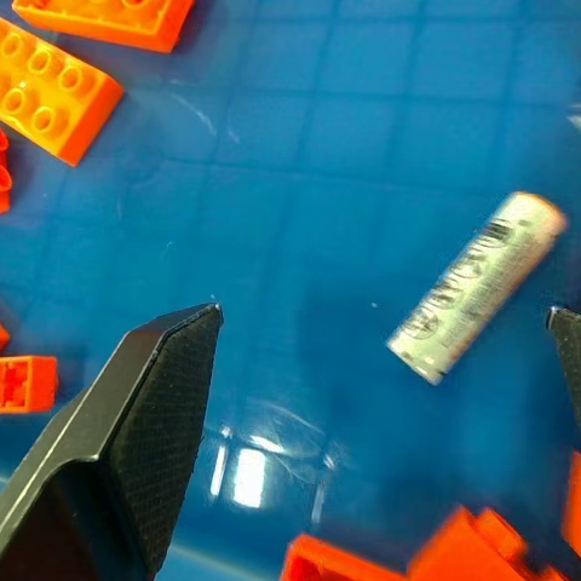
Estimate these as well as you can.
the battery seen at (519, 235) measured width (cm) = 1.5
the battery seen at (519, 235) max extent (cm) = 5.1
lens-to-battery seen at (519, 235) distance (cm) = 11.2
